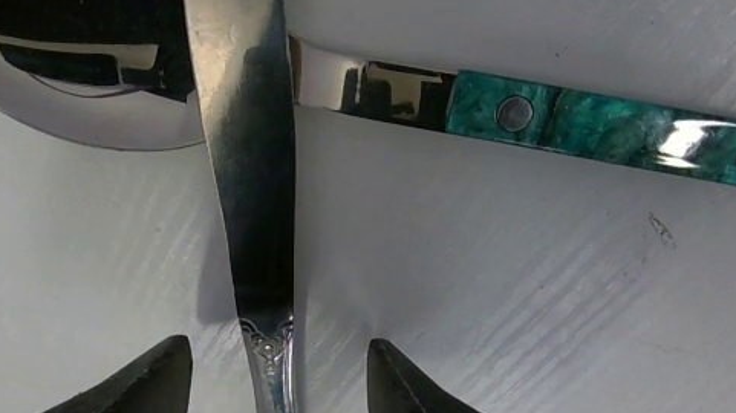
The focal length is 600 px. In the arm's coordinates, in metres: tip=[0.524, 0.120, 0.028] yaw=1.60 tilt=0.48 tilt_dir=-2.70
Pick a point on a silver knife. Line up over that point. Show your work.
Silver knife: pixel (242, 115)
Where the gripper would land: (279, 348)
Error right in the picture ~ -0.004 m
Error up in the picture ~ 0.059 m
Picture right, in the arm's axes = (cos(yaw), sin(yaw)) = (cos(1.60), sin(1.60)) = (-0.029, 1.000)
Picture up, in the arm's axes = (-sin(yaw), cos(yaw)) = (-1.000, -0.029)
Move = error right * picture right + error up * picture up = -0.004 * (-0.029, 1.000) + 0.059 * (-1.000, -0.029) = (-0.059, -0.006) m
New position = tip + move = (0.524, 0.120) + (-0.059, -0.006) = (0.465, 0.114) m
Length of the move = sqrt((-0.059)**2 + (-0.006)**2) = 0.059 m
Lined up to begin with (within 0.02 m)? 0.059 >= 0.02, so no
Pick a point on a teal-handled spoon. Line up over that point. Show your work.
Teal-handled spoon: pixel (74, 60)
Where the gripper would land: (279, 348)
Error right in the picture ~ -0.034 m
Error up in the picture ~ 0.070 m
Picture right, in the arm's axes = (cos(yaw), sin(yaw)) = (cos(1.60), sin(1.60)) = (-0.029, 1.000)
Picture up, in the arm's axes = (-sin(yaw), cos(yaw)) = (-1.000, -0.029)
Move = error right * picture right + error up * picture up = -0.034 * (-0.029, 1.000) + 0.070 * (-1.000, -0.029) = (-0.069, -0.036) m
New position = tip + move = (0.524, 0.120) + (-0.069, -0.036) = (0.455, 0.084) m
Length of the move = sqrt((-0.069)**2 + (-0.036)**2) = 0.078 m
Lined up to begin with (within 0.02 m)? 0.078 >= 0.02, so no
